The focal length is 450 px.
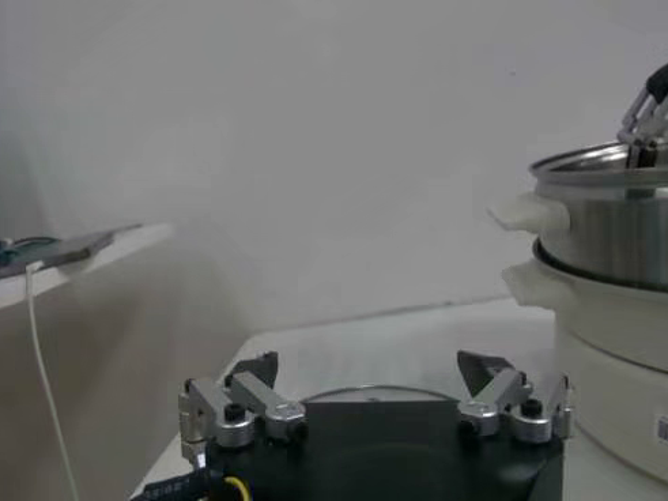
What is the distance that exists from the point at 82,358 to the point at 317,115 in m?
0.612

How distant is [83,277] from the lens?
2.585 feet

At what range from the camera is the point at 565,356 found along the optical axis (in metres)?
0.353

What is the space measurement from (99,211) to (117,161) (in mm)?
93

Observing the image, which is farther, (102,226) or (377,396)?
(102,226)

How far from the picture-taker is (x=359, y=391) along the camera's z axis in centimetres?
50.3

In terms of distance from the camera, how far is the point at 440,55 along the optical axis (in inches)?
25.09

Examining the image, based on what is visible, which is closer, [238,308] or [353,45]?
[353,45]

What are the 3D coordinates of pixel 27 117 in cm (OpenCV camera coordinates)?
(-50.2, -21.7, 74.2)

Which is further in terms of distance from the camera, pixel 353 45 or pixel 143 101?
pixel 143 101

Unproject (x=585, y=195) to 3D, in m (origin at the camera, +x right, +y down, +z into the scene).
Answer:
(0.164, -0.036, 0.289)

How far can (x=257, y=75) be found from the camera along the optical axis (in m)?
0.678

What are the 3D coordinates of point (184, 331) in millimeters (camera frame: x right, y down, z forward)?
(-261, 141, 785)

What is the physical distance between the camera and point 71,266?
417 mm

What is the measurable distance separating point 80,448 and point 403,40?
3.058 ft

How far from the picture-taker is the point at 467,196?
673 mm

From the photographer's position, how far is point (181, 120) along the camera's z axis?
70.8 centimetres

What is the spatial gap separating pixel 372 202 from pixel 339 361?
248 millimetres

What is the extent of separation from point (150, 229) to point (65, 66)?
0.316 metres

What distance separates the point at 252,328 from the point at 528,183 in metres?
0.498

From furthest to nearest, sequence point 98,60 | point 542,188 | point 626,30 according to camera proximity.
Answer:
1. point 98,60
2. point 626,30
3. point 542,188

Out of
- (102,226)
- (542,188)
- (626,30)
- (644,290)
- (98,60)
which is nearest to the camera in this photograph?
(644,290)

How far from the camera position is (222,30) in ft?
2.201
